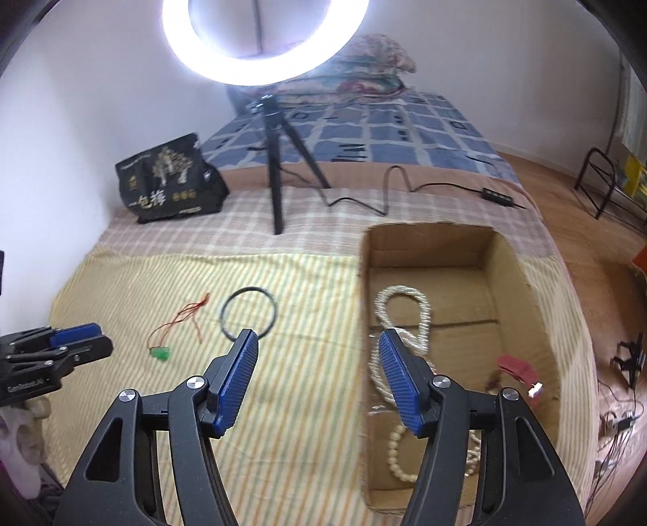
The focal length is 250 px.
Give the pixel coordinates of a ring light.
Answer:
(265, 41)

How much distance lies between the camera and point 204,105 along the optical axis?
741 mm

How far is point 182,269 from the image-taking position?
0.33 meters

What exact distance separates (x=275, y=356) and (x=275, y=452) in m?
0.10

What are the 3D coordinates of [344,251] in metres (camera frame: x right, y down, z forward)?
(0.033, -0.023, 0.322)

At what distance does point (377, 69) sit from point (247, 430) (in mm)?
1097

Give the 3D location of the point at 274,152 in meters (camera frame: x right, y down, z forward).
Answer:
(-0.061, -0.162, 0.318)

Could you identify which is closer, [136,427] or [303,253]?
[136,427]

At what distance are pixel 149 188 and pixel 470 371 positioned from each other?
1.885 feet

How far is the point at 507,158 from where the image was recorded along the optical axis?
3.748 ft

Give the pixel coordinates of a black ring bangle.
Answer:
(249, 315)

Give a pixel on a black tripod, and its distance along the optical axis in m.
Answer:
(275, 170), 0.330 m

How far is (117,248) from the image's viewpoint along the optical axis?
398mm

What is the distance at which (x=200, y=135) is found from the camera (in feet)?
2.52

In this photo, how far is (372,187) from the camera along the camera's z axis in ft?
1.34

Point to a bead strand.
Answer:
(396, 457)

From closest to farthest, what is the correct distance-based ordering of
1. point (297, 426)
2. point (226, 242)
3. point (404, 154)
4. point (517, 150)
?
1. point (297, 426)
2. point (226, 242)
3. point (404, 154)
4. point (517, 150)

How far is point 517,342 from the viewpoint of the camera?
0.609ft

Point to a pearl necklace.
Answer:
(404, 323)

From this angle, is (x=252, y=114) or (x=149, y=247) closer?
(x=149, y=247)

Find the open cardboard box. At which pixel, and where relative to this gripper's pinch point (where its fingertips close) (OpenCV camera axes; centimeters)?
[525, 291], offset (20.5, -1.4, 5.5)

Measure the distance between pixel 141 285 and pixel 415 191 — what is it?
47.9cm

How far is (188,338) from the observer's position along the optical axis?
0.26 m
